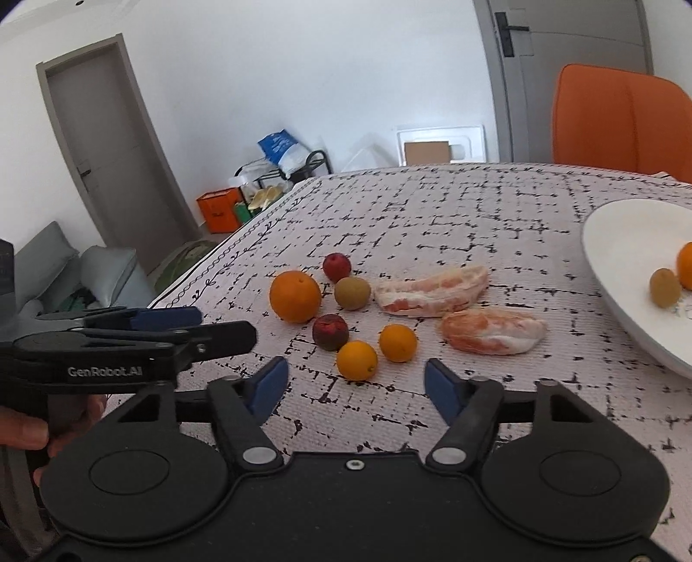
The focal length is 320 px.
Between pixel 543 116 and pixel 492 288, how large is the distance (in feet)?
4.897

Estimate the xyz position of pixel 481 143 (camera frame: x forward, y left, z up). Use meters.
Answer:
(1.424, -0.633, 0.710)

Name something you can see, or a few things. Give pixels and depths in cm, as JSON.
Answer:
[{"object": "white plate", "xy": [623, 259], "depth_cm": 19.0}]

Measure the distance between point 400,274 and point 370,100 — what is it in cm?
161.7

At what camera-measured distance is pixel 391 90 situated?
4.795 ft

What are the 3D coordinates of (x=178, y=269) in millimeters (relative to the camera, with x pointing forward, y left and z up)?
(2195, 1344, 117)

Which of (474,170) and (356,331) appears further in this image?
(474,170)

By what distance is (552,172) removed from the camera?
35.9 cm

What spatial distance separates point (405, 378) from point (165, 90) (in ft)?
9.341

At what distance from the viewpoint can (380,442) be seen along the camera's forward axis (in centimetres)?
15.7

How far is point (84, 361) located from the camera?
90 millimetres

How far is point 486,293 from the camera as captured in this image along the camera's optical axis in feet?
0.738

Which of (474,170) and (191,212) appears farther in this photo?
(191,212)

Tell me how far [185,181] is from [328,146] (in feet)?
4.621

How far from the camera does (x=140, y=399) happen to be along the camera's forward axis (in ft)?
0.235

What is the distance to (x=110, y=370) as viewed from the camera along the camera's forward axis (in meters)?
0.097

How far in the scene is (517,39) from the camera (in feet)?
3.316

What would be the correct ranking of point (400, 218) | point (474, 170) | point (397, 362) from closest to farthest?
point (397, 362)
point (400, 218)
point (474, 170)
